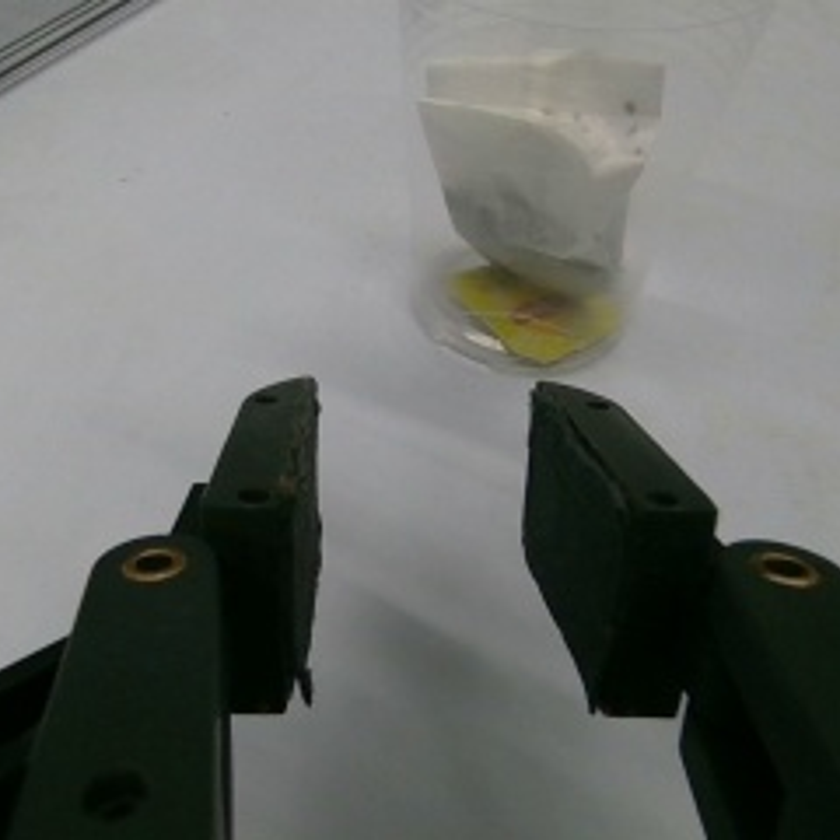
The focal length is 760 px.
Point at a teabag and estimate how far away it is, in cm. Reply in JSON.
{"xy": [540, 120], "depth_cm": 12.5}
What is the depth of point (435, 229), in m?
0.165
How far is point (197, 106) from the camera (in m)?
0.237
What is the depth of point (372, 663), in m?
0.123
